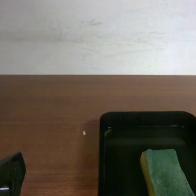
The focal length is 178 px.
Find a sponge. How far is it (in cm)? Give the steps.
Pixel: (166, 171)
Opposite edges: (145, 179), (181, 169)
Apparent size = √((181 − 145)² + (179 − 169)²) = 37 px
True size ≈ 5.4 cm
Distance = focal length × true size / apparent size = 178 × 5.4 / 37 = 26.0 cm
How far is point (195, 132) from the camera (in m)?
0.342
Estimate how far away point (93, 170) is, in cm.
28.6
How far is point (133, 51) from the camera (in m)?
0.593
